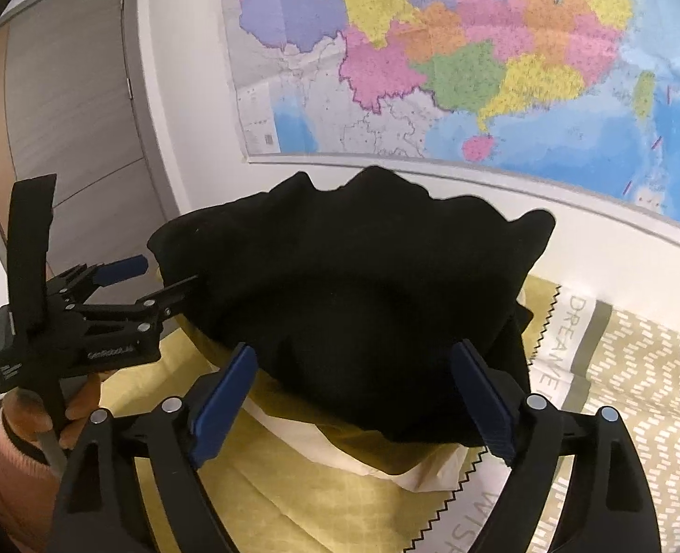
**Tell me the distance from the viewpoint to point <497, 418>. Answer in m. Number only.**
0.065

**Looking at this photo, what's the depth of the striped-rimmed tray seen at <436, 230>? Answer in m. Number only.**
Not in the image.

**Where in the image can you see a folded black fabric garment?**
<351, 294>

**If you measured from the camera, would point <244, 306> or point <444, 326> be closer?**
point <444, 326>

